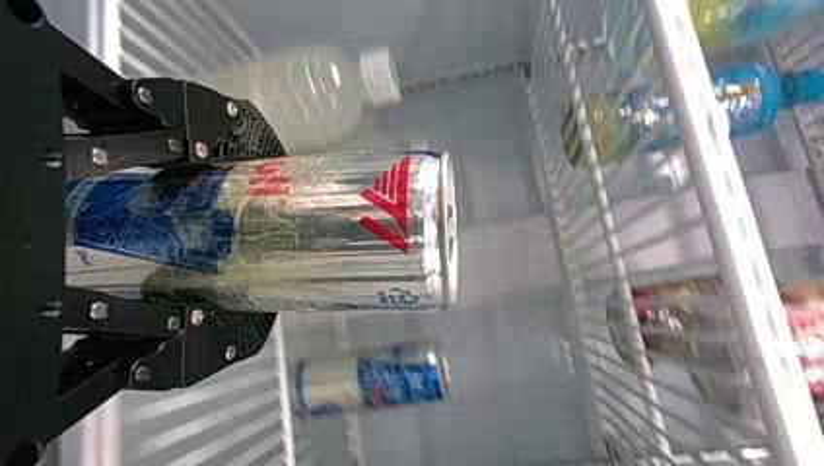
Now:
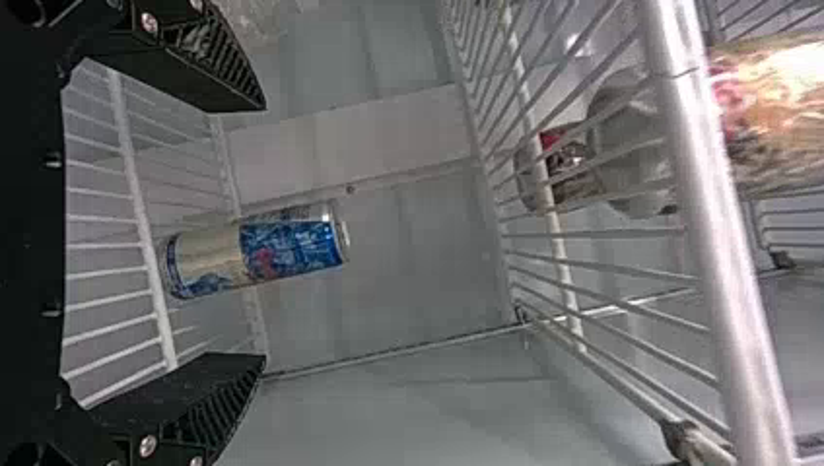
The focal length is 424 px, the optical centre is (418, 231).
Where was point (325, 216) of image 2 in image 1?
[431, 356]
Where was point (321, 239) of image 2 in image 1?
[427, 379]
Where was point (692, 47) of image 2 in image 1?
[779, 331]
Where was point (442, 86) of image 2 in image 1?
[532, 216]
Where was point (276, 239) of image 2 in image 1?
[388, 376]
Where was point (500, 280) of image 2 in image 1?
[589, 410]
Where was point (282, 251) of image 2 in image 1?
[393, 386]
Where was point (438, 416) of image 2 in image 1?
out of view
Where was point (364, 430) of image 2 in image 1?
out of view
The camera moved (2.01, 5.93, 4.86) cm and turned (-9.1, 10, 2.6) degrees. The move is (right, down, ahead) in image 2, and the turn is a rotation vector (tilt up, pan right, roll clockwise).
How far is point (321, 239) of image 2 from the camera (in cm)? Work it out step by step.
Same point in image 1: (427, 379)
Lens distortion: small
Corrected for the turn = (427, 379) rotated by (9.1, -10, -2.6) degrees = (359, 309)
Shift in y = 309 - 239 = 70 px
Pixels from centre = 309 - 231 = 78 px
Depth = (focal length × move down - pixels from centre × move ahead) / shift = (424 × 5.93 - 78 × 4.86) / 70 = (2514.32 - 379.08) / 70 = 2135.24 / 70 = 30.5 cm
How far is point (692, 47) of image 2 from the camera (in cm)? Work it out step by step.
Same point in image 1: (779, 331)
Lens distortion: small
Corrected for the turn = (779, 331) rotated by (9.1, -10, -2.6) degrees = (664, 242)
Shift in y = 242 - 47 = 195 px
Pixels from centre = 242 - 231 = 11 px
Depth = (focal length × move down - pixels from centre × move ahead) / shift = (424 × 5.93 - 11 × 4.86) / 195 = (2514.32 - 53.46) / 195 = 2460.86 / 195 = 12.6 cm
